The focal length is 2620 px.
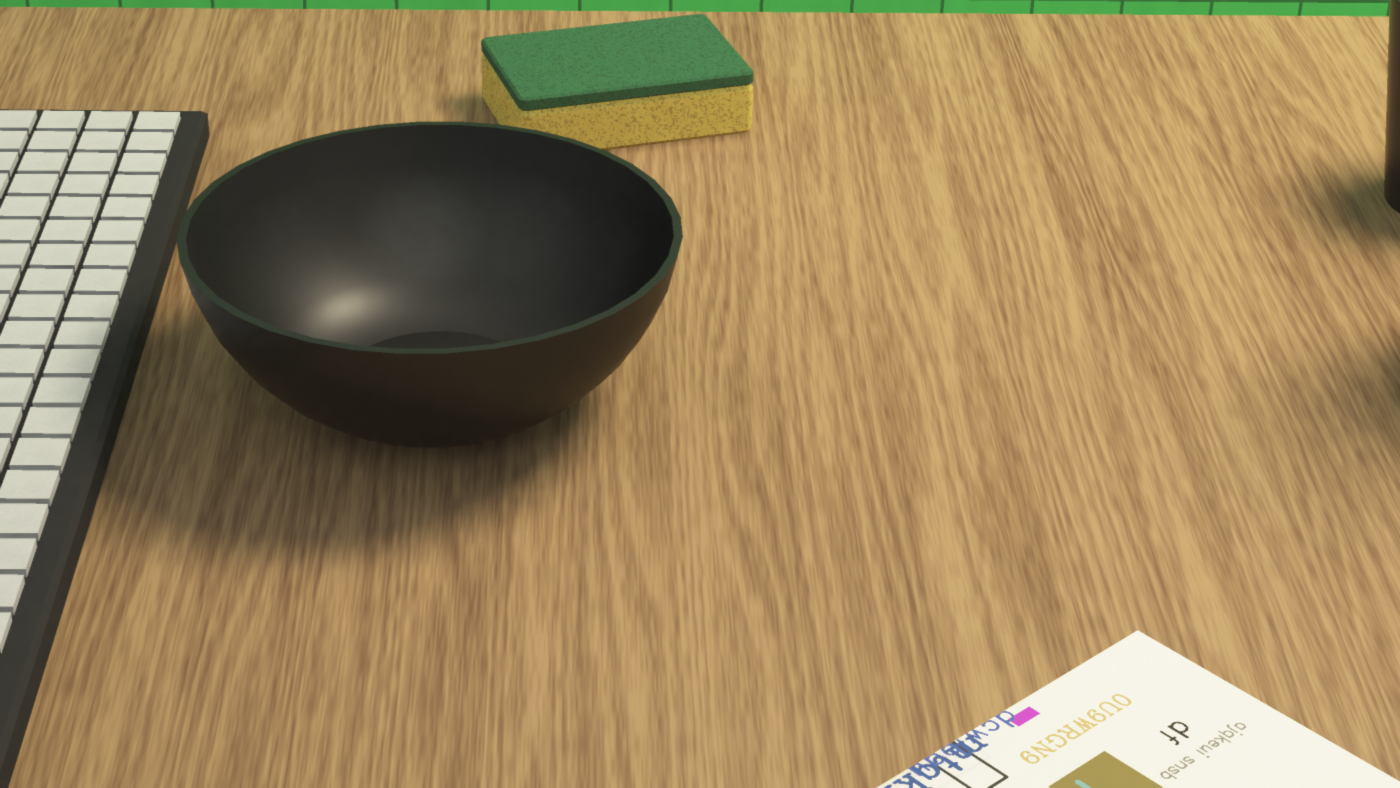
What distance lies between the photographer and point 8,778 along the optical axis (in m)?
0.712

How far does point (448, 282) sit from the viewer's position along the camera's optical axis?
0.940m

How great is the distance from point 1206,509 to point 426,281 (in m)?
0.288

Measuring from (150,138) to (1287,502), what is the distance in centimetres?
46.3

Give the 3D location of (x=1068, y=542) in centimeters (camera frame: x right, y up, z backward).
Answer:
(11.7, -4.7, -83.0)

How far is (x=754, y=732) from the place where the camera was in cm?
74.3

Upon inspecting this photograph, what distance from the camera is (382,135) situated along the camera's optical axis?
93.5 centimetres

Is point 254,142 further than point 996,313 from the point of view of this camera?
Yes

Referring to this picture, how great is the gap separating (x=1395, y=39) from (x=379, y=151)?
39.0 cm

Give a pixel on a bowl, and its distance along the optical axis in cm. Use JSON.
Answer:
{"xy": [431, 275], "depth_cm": 94.1}

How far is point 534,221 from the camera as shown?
36.94 inches

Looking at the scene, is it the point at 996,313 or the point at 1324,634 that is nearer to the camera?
the point at 1324,634

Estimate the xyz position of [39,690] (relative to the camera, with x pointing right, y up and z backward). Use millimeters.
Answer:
(-190, -85, -752)

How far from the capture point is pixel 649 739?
2.427 feet

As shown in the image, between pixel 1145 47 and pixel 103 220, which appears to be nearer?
pixel 103 220

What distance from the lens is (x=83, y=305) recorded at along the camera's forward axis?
911mm

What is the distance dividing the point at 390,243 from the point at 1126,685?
32.5cm

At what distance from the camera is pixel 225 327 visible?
32.56 inches
